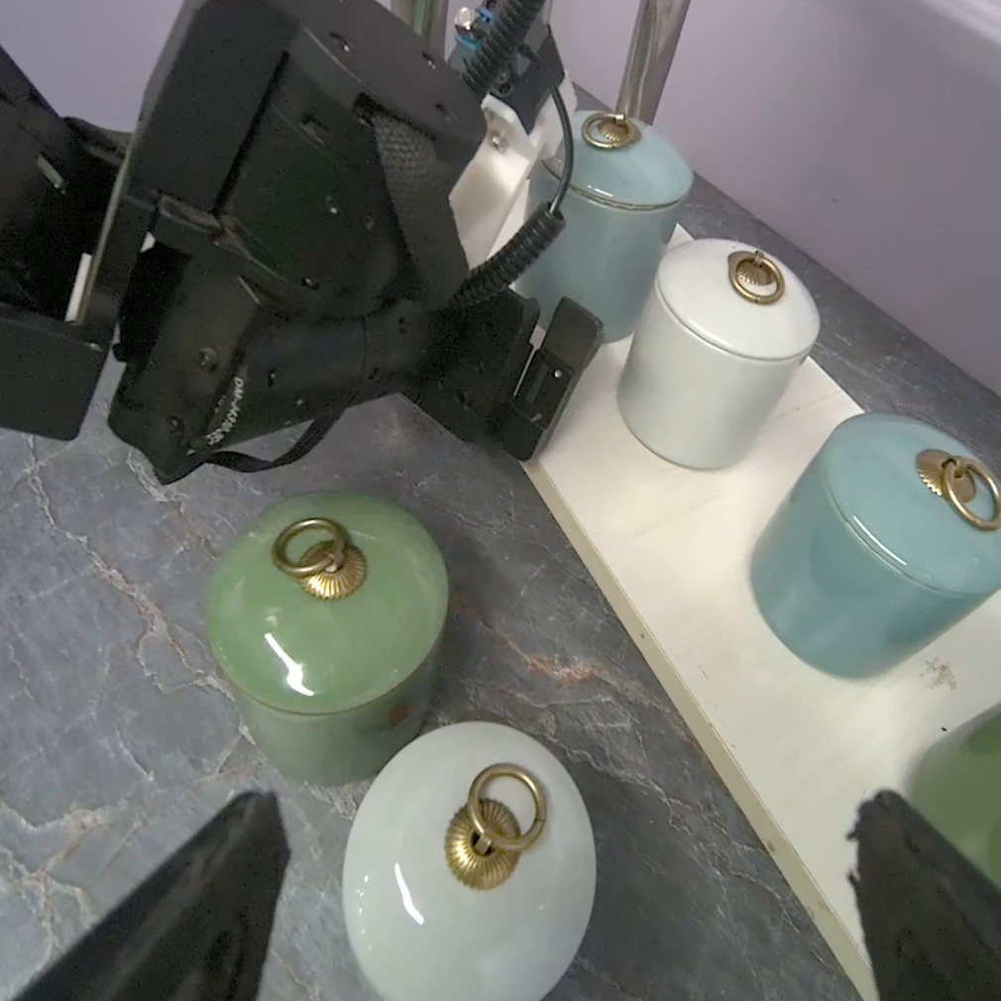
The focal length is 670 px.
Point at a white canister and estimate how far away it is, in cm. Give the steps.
Location: (430, 929)
Opposite edges: (342, 877), (597, 877)
Span in pixels = 597 - 342 = 255 px
Actual span: about 7.4 cm
Distance = focal length * actual span / span in pixels = 670 * 7.4 / 255 = 19.4 cm
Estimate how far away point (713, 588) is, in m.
0.292
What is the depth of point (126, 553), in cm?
31.1
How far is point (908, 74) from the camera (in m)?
0.514
